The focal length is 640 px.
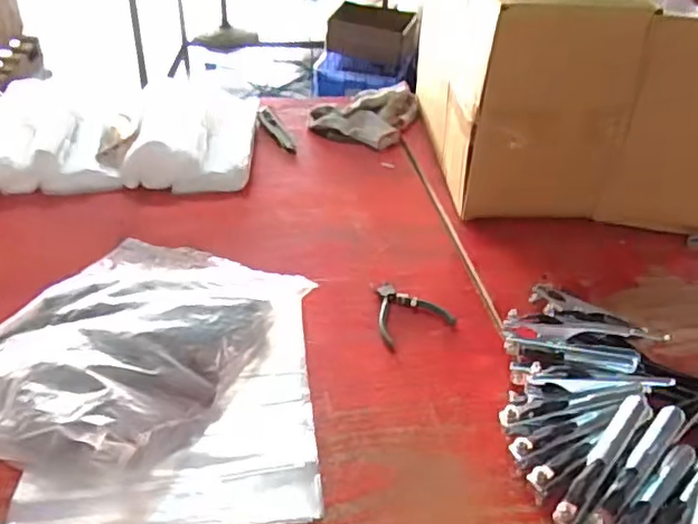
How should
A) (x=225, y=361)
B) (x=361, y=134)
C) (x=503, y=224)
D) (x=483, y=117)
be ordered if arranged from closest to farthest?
(x=225, y=361)
(x=483, y=117)
(x=503, y=224)
(x=361, y=134)

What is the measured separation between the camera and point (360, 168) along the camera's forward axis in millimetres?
1074

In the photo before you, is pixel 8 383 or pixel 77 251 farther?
pixel 77 251

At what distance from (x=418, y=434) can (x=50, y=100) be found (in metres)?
0.83

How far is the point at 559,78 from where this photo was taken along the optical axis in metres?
0.84

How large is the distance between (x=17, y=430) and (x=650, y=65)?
82.2cm

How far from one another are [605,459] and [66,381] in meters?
0.49

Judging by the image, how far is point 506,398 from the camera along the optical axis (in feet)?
2.21

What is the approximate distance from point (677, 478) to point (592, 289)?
31.1cm

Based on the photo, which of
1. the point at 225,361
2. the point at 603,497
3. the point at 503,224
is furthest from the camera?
the point at 503,224

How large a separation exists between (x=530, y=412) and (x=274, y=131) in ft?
2.28

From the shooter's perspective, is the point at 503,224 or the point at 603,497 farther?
the point at 503,224

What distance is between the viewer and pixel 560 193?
923 mm

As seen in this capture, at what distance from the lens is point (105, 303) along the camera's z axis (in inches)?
27.80

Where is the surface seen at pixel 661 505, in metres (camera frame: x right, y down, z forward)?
(0.264, 0.206, 0.545)

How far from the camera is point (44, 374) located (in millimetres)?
590

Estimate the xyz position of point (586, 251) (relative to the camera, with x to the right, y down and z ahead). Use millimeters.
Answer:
(325, -15, 880)

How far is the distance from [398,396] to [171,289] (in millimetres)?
283

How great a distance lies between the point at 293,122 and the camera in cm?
118.2

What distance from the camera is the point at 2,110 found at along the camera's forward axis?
1039mm

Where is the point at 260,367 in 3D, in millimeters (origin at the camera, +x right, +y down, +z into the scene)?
(-99, 118, 717)

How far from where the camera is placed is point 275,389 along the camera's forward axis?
68.9 cm
